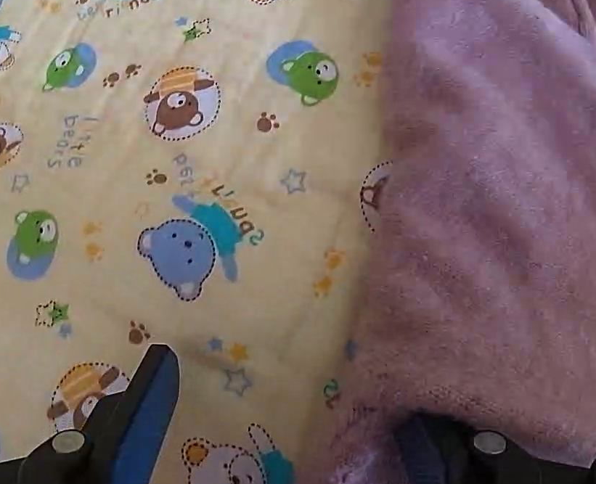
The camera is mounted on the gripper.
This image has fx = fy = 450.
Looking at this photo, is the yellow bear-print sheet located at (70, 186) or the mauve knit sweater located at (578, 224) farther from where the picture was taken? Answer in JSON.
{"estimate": "yellow bear-print sheet"}
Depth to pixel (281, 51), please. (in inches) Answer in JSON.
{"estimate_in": 6.9}
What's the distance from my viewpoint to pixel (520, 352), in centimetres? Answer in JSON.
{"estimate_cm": 10.3}
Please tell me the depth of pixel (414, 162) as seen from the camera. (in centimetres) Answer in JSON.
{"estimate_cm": 13.1}
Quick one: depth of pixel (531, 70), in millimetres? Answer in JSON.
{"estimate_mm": 139}
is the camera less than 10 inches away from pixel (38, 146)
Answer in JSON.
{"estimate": true}
